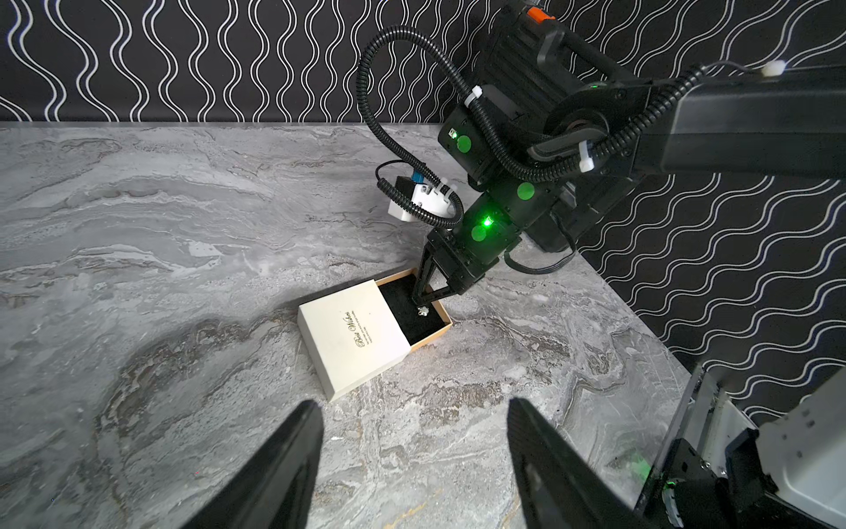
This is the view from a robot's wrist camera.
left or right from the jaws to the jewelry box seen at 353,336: left
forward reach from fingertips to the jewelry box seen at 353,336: 177 millimeters
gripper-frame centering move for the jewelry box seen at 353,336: left 67 millimeters and down 128 millimeters
